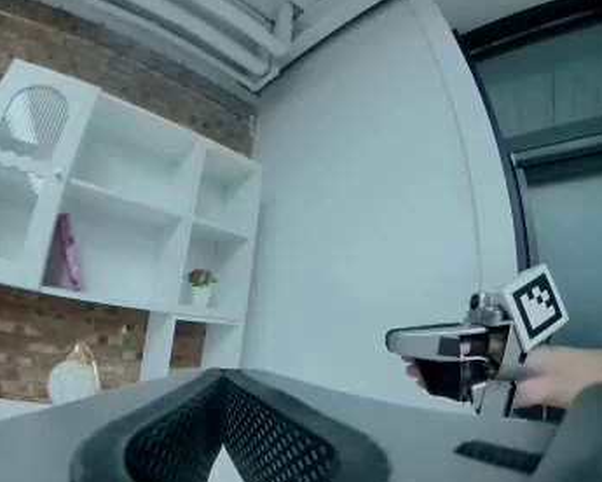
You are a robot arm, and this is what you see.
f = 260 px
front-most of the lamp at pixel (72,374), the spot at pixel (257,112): The lamp at pixel (72,374).
